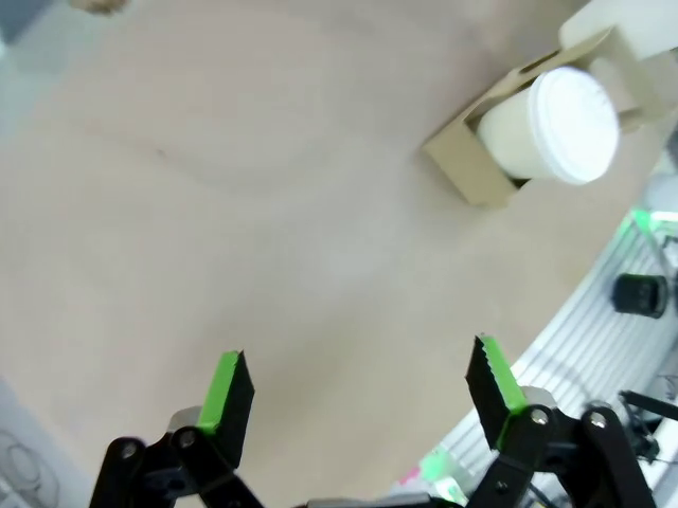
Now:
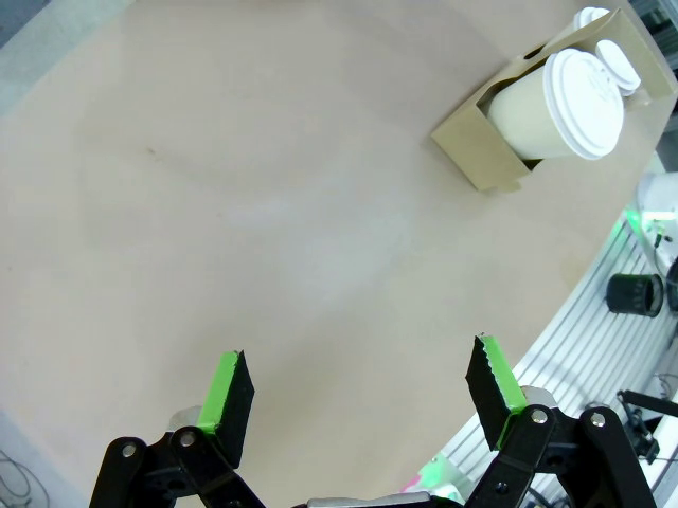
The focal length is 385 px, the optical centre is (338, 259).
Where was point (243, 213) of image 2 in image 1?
[248, 211]
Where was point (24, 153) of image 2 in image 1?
[36, 152]
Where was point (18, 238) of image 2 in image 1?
[31, 234]
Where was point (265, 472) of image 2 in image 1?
[266, 461]
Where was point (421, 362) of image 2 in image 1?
[420, 359]
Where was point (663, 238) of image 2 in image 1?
[671, 239]
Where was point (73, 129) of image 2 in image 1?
[83, 128]
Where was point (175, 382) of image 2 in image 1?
[181, 374]
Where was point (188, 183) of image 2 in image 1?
[195, 182]
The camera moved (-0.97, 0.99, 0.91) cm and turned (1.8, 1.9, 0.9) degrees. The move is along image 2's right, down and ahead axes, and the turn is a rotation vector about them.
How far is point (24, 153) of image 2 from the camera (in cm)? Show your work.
Same point in image 1: (36, 152)
Lens distortion: too large to triangulate
Estimated depth ≈ 29.6 cm
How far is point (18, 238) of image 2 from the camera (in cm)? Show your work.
Same point in image 1: (31, 234)
Lens distortion: too large to triangulate
Estimated depth ≈ 29.5 cm
